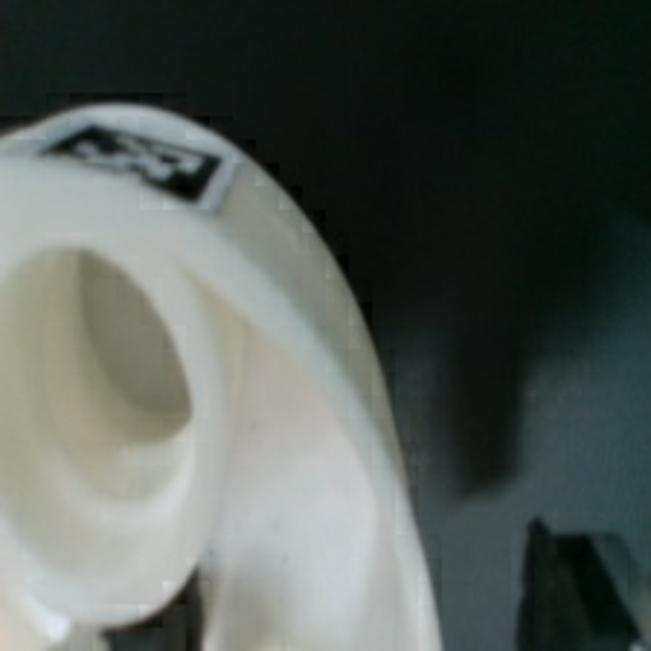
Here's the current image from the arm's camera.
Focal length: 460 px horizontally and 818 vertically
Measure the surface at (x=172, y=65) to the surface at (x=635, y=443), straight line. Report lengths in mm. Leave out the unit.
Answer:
100
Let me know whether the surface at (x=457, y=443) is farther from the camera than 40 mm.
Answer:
yes
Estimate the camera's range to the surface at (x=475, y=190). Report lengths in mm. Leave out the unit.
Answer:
84
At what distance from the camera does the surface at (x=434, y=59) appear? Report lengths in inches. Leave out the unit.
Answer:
3.1
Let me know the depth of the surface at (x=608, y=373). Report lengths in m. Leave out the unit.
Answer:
0.093
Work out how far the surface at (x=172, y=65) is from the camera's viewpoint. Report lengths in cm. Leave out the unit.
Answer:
7.8
